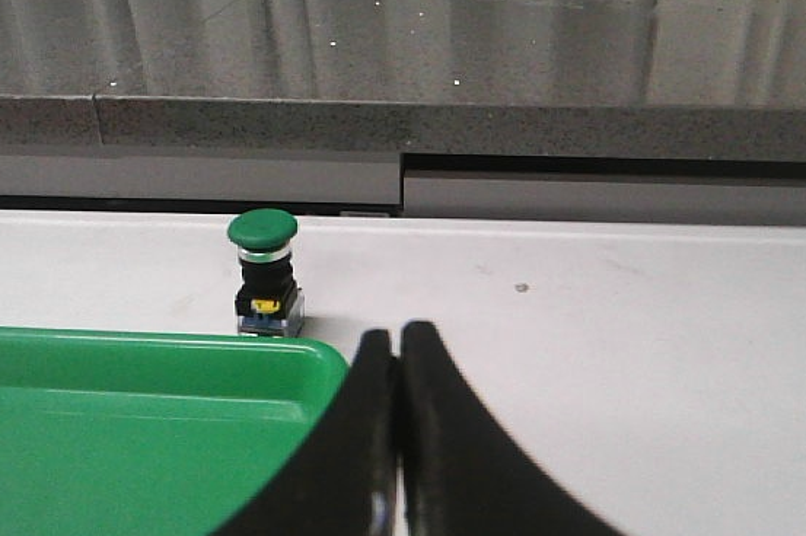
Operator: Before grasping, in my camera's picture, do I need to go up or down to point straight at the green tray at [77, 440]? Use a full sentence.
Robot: To point straight at the green tray at [77, 440], the robot's hand shifts in its camera picture down.
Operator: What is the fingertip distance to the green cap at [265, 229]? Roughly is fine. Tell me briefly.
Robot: Distance from the fingertips to the green cap at [265, 229]: 0.28m.
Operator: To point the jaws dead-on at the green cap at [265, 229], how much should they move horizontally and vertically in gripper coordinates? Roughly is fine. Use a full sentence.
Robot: The sideways and vertical offset from the gripper's axis to the green cap at [265, 229] is 0.07m to the left and 0.09m down.
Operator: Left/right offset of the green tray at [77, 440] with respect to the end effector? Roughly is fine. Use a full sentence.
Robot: The lateral shift required before the jaws line up with the green tray at [77, 440] is 0.16m to the left.
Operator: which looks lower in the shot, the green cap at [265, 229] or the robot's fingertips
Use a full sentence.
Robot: In the shot, the robot's fingertips appear lower than the green cap at [265, 229].
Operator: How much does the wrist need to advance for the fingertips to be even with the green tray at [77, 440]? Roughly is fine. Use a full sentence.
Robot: Projected onto the approach axis, the distance from the fingertips to the green tray at [77, 440] comes to 0.19m.
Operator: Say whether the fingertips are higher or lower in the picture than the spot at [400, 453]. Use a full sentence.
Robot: In the picture, the fingertips appear higher than the spot at [400, 453].
